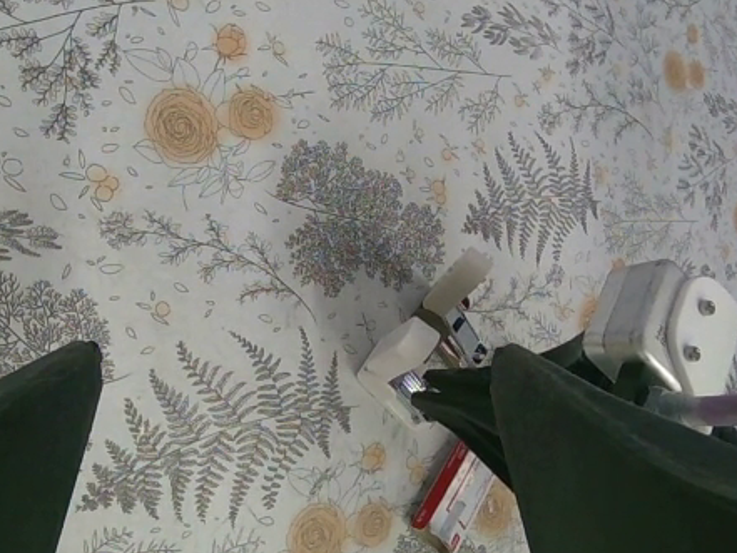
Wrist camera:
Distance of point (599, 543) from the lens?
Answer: approx. 3.9 inches
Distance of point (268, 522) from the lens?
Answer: approx. 13.7 inches
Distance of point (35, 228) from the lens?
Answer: approx. 10.9 inches
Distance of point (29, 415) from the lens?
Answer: approx. 4.2 inches
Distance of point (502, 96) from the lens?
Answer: approx. 18.6 inches
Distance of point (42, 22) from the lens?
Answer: approx. 11.0 inches
